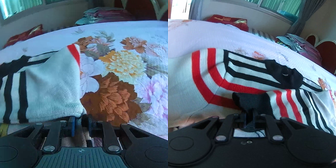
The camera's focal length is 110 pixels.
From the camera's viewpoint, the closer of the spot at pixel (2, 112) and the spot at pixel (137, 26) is the spot at pixel (2, 112).
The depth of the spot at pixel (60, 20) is 156.3 cm.
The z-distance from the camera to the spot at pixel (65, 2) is 140.7 cm.
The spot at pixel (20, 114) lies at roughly 15.6 cm from the camera.
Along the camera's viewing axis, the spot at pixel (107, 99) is 17.9 cm out.
